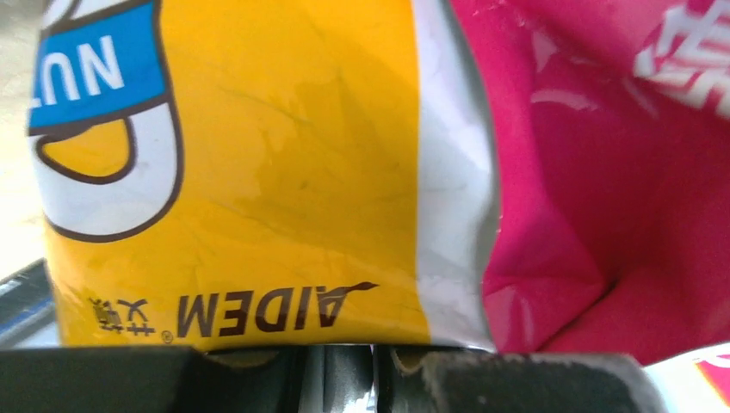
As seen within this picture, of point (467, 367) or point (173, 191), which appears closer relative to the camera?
point (467, 367)

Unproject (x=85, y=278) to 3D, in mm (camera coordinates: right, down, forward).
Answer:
(-53, 13, 68)

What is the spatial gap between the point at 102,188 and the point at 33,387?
0.044 m

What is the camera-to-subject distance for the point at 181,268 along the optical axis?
68mm

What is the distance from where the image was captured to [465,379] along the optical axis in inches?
1.23

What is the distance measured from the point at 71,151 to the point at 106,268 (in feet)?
0.071

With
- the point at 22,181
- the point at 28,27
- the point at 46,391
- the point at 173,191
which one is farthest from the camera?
the point at 22,181

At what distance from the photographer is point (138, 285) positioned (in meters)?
0.067

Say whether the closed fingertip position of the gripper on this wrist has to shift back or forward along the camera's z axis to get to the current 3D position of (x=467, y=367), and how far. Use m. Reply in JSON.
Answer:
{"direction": "back", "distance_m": 0.116}

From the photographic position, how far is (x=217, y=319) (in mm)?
67

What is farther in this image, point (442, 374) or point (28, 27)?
point (28, 27)

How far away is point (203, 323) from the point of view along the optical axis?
67mm

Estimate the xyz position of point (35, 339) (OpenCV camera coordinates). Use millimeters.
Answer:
(-295, 114, 322)

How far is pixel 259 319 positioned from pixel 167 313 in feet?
0.056

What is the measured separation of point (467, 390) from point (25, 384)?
37 mm

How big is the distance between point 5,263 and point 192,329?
23.9cm

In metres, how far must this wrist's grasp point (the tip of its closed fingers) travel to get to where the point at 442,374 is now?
0.118

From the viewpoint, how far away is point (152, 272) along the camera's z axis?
6.7cm

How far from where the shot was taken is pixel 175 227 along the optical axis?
0.221 feet

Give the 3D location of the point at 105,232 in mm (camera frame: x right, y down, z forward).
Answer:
(-48, 4, 67)

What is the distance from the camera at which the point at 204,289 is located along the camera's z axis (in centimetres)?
6.7

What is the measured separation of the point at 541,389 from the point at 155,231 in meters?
0.066

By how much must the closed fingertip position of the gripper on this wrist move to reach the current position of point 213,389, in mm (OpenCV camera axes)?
(-5, -9, -118)

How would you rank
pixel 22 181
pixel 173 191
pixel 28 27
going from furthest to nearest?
pixel 22 181 > pixel 28 27 > pixel 173 191

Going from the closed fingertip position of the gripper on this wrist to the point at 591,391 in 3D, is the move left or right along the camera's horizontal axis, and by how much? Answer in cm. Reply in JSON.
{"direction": "right", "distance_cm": 2.7}

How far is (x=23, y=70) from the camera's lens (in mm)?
131
